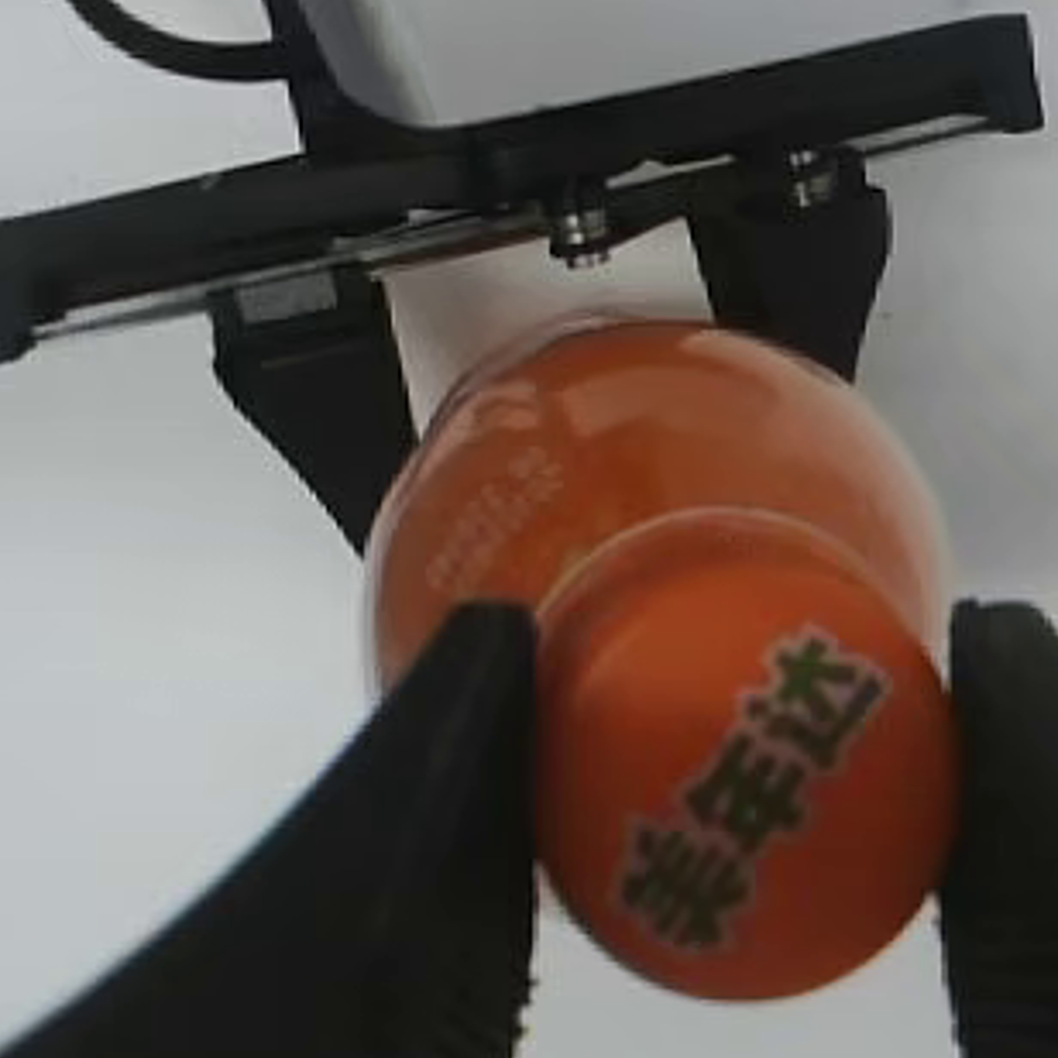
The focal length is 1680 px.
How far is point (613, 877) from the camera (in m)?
0.105
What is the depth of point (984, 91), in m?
0.268
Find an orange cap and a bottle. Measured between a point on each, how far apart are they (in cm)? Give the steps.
Orange cap: pixel (750, 757), depth: about 10.5 cm
Bottle: pixel (712, 530), depth: about 11.4 cm
Offset across the image: about 1.4 cm
Depth offset = 11.4 - 10.5 = 0.9 cm
Straight-line distance = sqrt(offset across the image^2 + depth offset^2) = sqrt(1.4^2 + 0.9^2) = 1.7 cm
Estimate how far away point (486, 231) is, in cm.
24.5
